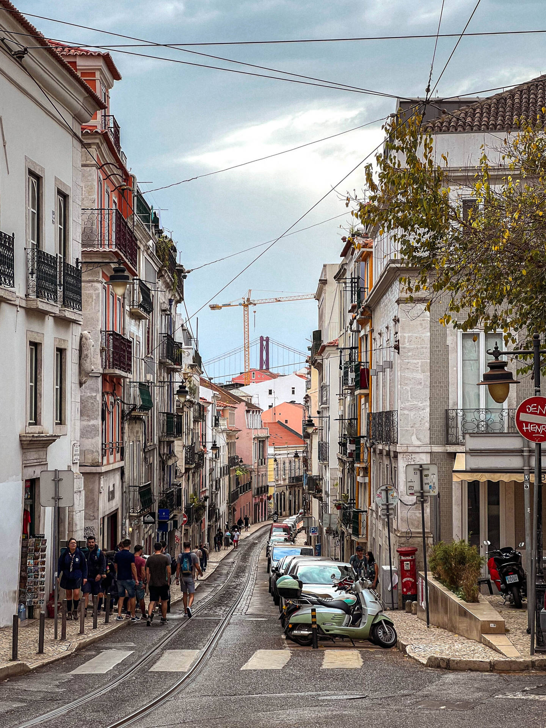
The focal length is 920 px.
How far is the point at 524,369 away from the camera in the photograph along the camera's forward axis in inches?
586

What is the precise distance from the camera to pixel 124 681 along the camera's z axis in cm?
1109

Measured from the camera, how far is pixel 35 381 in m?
18.6

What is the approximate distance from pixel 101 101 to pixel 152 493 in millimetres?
22519

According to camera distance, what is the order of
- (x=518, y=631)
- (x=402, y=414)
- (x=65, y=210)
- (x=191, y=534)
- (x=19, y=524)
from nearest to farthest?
1. (x=518, y=631)
2. (x=19, y=524)
3. (x=65, y=210)
4. (x=402, y=414)
5. (x=191, y=534)

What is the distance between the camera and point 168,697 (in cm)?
1002

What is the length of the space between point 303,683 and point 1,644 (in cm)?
524

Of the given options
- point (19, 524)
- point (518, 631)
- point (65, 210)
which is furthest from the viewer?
point (65, 210)

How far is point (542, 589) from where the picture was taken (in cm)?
1288

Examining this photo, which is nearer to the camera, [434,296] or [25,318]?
[25,318]

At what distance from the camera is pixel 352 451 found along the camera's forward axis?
37.5 meters

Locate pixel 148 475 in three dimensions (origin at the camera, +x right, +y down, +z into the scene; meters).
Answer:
(-5.48, 4.90, 40.53)

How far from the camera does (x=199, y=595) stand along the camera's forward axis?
106ft

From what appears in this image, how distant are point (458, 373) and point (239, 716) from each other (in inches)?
651

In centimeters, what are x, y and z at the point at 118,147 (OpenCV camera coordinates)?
(-504, -706, 3009)

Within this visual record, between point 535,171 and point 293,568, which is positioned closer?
point 535,171

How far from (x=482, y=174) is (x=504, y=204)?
2.18 ft

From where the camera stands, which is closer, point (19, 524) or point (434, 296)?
point (19, 524)

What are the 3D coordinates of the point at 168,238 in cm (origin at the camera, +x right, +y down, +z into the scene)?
(-507, -606, 4469)

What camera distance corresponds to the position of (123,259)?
2747 centimetres

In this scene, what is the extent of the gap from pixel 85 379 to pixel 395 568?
9.81m

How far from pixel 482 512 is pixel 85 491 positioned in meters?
11.3

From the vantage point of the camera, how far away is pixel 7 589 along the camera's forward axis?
16.4m
